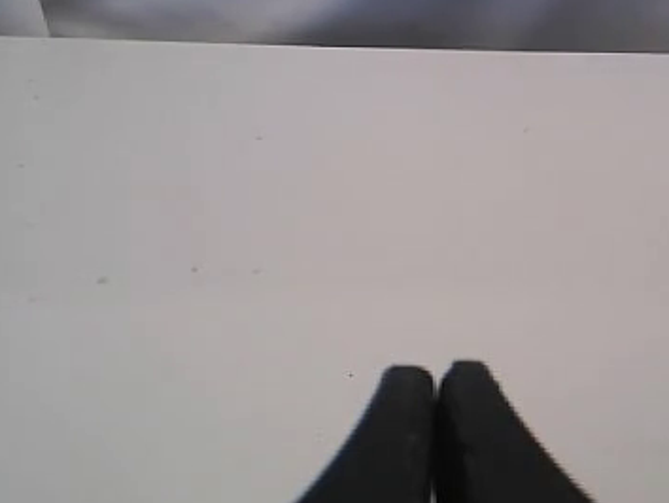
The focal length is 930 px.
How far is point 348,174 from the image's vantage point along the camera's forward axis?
53.9 centimetres

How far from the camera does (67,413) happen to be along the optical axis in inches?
15.39

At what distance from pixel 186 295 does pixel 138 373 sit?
0.05 metres

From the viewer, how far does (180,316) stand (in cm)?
43.8

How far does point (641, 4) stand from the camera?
0.84m

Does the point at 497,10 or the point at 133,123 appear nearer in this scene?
the point at 133,123

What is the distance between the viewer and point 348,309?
0.44m

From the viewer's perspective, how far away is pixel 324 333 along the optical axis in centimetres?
42.3

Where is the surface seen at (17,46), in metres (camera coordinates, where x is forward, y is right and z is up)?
(0.709, -0.230, 0.151)

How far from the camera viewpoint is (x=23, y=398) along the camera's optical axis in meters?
0.40

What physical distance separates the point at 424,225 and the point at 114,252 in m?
0.16

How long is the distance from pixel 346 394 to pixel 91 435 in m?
0.10

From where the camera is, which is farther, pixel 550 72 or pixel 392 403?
pixel 550 72

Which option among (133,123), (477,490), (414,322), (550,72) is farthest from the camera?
(550,72)

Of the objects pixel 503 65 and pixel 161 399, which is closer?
pixel 161 399

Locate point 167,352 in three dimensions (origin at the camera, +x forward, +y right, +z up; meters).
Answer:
(0.417, -0.072, -0.044)

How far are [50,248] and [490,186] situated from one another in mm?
236

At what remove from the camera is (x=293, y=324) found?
429 millimetres

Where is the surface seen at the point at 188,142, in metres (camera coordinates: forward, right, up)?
(0.578, -0.089, 0.066)

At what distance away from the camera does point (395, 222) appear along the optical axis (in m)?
0.50

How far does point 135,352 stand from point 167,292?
0.04m

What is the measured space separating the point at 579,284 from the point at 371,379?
0.12m

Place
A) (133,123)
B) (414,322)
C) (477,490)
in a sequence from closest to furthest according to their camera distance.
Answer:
(477,490) → (414,322) → (133,123)
